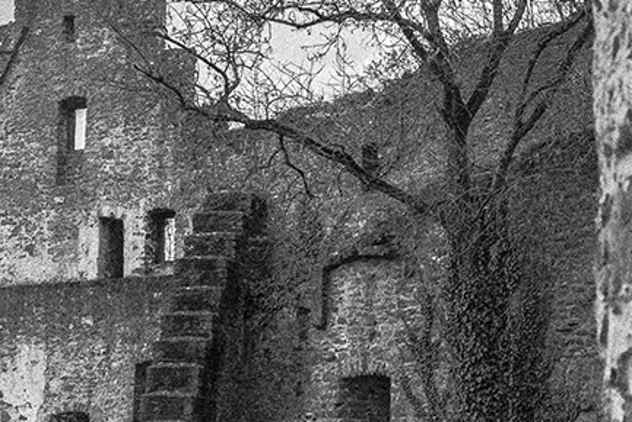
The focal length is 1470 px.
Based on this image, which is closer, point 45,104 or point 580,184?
point 580,184

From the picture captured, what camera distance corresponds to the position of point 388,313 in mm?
17024

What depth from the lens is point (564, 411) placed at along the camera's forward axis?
15.0 metres

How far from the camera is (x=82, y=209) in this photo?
82.8 ft

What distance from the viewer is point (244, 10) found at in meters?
15.7

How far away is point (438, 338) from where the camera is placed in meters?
16.3

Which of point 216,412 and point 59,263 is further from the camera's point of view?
point 59,263

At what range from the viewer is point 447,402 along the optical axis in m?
15.8

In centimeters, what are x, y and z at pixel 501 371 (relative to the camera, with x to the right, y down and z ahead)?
(195, 169, 1531)

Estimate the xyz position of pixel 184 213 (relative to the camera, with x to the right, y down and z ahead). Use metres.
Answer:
(-2.14, 0.05, 24.04)

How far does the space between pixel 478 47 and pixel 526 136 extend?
113 cm

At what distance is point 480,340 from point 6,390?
7340 millimetres

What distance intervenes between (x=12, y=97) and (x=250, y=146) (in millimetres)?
7745

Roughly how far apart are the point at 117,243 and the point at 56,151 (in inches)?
76.4

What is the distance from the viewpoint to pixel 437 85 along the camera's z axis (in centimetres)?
1659

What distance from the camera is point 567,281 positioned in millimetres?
15409

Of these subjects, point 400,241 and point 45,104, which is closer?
point 400,241

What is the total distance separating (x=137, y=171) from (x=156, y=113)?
3.38ft

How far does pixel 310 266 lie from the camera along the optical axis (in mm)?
17774

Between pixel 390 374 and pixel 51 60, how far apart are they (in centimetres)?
1133

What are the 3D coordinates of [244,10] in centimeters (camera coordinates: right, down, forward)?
(-76, -212, 1572)
